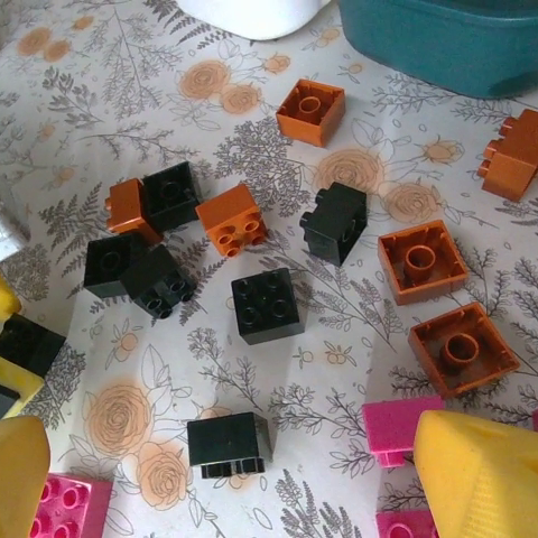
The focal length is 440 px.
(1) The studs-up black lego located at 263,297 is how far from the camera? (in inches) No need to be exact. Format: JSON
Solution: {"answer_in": 9}
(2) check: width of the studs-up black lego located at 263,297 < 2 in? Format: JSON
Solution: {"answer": true}
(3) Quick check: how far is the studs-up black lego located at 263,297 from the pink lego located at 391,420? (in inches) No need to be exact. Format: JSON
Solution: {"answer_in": 3}
